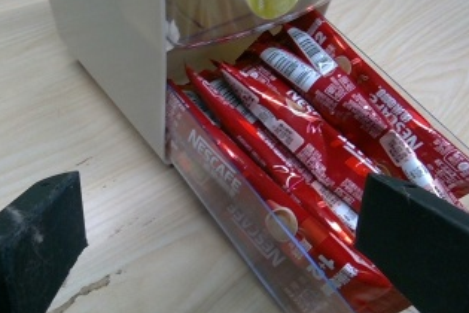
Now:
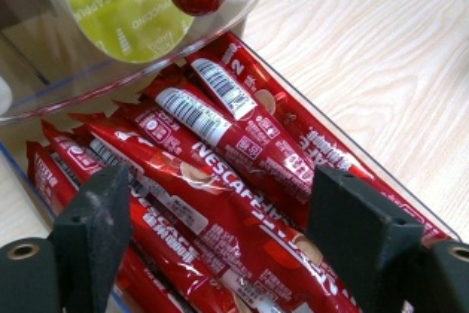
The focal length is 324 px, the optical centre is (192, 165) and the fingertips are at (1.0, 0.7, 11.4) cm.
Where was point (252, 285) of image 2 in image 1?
[333, 192]
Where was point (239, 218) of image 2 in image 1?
[328, 140]
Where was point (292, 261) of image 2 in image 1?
[368, 171]
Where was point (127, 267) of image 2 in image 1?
[245, 164]
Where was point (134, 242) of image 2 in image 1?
[250, 149]
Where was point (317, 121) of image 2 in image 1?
[386, 82]
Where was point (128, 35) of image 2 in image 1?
out of view
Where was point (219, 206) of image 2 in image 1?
[313, 130]
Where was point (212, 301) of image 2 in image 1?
[307, 194]
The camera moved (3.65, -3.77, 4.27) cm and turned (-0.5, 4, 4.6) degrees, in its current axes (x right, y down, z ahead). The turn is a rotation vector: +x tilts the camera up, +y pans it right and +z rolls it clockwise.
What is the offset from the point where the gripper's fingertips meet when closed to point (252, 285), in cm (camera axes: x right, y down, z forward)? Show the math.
In image 1: (333, 192)
Lens distortion: small
Corrected for the turn = (333, 192) rotated by (0.5, -4, -4.6) degrees = (308, 178)
Disparity in y = 178 - 285 = -107 px
Pixels from centre = 178 - 165 = 13 px
Depth = (focal length * move down - pixels from centre * move ahead) / disparity = (324 * (-3.77) - 13 * 4.27) / (-107) = (-1221.48 - 55.51) / (-107) = -1276.99 / (-107) = 11.9 cm
Right of the camera = (x - centre x) * depth / focal length = (252 - 192) * 11.9 / 324 = 2.2 cm
Down from the camera = (y - centre y) * depth / focal length = (285 - 165) * 11.9 / 324 = 4.4 cm
From the fingertips = (right, down, depth) - fingertips = (2.2, 4.4, 11.9) - (1.0, 0.7, 11.4) = (1.2, 3.7, 0.5) cm
Would the fingertips close on that exact spot? no
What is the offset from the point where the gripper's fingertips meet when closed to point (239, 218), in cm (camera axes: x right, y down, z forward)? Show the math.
In image 1: (328, 140)
Lens distortion: small
Corrected for the turn = (328, 140) rotated by (0.5, -4, -4.6) degrees = (300, 128)
Disparity in y = 128 - 218 = -90 px
Pixels from centre = 128 - 165 = -37 px
Depth = (focal length * move down - pixels from centre * move ahead) / disparity = (324 * (-3.77) - (-37) * 4.27) / (-90) = (-1221.48 - (-157.99)) / (-90) = -1063.49 / (-90) = 11.8 cm
Right of the camera = (x - centre x) * depth / focal length = (239 - 192) * 11.8 / 324 = 1.7 cm
Down from the camera = (y - centre y) * depth / focal length = (218 - 165) * 11.8 / 324 = 1.9 cm
From the fingertips = (right, down, depth) - fingertips = (1.7, 1.9, 11.8) - (1.0, 0.7, 11.4) = (0.7, 1.2, 0.4) cm
Would the fingertips close on that exact spot? maybe
